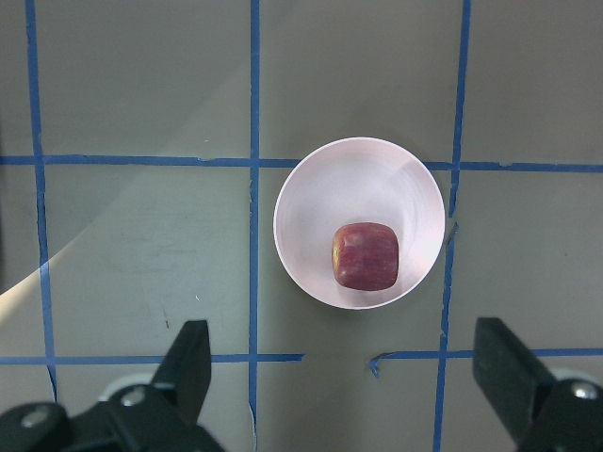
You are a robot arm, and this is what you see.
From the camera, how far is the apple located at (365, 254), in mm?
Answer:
447 millimetres, roughly.
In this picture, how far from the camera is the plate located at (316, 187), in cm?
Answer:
Roughly 50.6 centimetres from the viewpoint.
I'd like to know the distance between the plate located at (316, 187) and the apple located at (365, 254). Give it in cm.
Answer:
Roughly 10.5 centimetres in a straight line.
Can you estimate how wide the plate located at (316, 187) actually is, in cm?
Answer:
About 19.5 centimetres.
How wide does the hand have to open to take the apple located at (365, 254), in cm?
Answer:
About 6.9 centimetres across.
